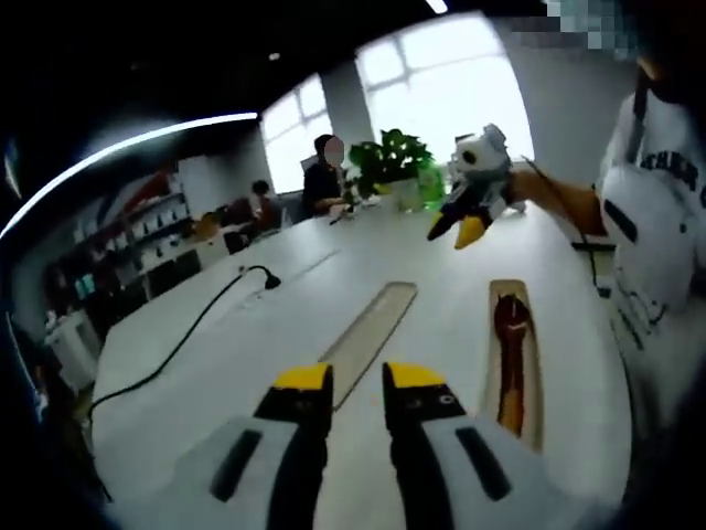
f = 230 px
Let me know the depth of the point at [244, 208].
Close to 2937 millimetres.
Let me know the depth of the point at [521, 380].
Close to 146 millimetres.
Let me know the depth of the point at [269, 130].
Close to 3516 millimetres.
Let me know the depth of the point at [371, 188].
Close to 966 millimetres.
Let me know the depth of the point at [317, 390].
Close to 84 millimetres.
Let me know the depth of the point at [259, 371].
Close to 242 millimetres.
